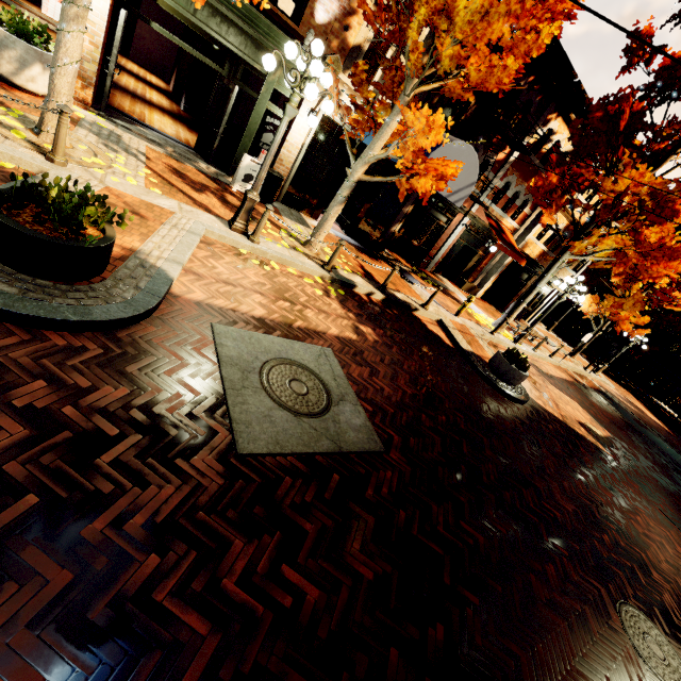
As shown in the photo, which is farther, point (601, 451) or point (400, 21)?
point (601, 451)

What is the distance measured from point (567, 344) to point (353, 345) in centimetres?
3013

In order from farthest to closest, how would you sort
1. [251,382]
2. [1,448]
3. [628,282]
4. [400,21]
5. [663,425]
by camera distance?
[663,425] > [628,282] > [400,21] > [251,382] > [1,448]

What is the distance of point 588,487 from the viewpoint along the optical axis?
7.35 m

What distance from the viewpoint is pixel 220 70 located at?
30.7 ft

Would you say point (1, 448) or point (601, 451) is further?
point (601, 451)

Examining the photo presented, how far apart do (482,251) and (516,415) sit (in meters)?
13.0

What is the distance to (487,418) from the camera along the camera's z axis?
23.9ft

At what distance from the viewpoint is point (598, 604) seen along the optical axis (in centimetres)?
448

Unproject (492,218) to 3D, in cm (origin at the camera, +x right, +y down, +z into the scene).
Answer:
(758, -609, 1703)

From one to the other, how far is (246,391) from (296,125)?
30.0ft

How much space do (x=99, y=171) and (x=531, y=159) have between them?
1715 centimetres

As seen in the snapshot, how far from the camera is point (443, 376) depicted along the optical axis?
25.5 ft

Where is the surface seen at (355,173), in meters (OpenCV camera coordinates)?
(0.37, -4.03, 8.25)

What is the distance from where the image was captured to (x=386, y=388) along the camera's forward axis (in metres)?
5.87

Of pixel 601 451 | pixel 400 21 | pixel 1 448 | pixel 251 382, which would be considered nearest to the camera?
pixel 1 448

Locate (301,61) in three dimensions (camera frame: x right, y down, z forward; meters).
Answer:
(-0.71, -5.07, 6.18)

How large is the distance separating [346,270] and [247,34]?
247 inches

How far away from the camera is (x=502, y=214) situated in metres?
17.3

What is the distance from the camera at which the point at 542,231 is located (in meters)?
18.9

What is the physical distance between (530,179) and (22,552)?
2042cm

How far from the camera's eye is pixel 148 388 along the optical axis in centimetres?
330

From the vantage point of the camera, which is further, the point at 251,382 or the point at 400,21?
the point at 400,21
